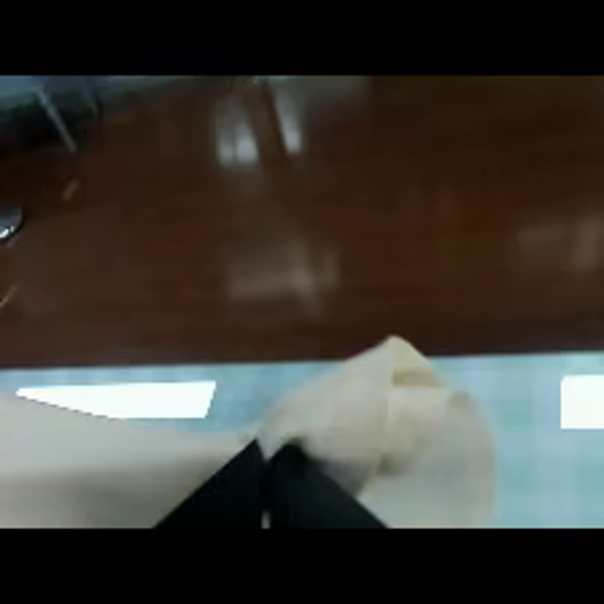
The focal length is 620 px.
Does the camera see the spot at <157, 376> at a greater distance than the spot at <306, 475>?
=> Yes.
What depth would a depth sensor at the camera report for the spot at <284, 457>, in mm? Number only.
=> 183
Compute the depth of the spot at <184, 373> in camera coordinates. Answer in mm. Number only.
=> 863
